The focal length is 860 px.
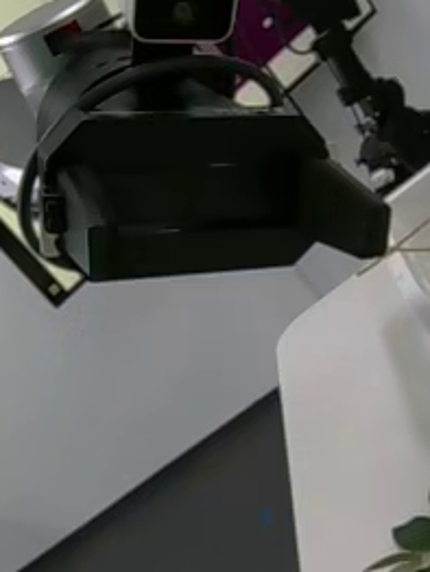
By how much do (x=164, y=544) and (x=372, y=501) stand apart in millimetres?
1953

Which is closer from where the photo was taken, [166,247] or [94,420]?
[166,247]

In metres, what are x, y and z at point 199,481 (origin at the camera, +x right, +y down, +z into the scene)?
(-0.050, 0.627, 2.707)

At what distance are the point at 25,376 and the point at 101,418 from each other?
28.7 centimetres

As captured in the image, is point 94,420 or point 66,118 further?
point 94,420

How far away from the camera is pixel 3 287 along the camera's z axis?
2674 mm

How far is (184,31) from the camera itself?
0.36m

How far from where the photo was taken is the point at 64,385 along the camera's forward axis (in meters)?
2.81

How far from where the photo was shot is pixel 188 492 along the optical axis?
8.859 ft

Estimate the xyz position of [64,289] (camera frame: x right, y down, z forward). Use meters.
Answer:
(-0.348, 0.012, 2.020)

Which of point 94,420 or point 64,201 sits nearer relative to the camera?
point 64,201

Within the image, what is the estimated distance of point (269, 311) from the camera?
273.9 cm

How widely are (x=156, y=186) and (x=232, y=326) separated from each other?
94.89 inches

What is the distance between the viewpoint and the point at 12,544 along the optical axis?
121.04 inches

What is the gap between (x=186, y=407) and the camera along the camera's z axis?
2.87 m

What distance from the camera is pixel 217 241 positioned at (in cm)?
36.4

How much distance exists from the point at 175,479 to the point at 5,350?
0.70 meters

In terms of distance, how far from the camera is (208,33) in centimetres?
36.0

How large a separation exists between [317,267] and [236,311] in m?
0.29

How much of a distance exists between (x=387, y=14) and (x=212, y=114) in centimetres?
225.9

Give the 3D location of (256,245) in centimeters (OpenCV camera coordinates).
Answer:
(1.8, -1.6, 37.1)
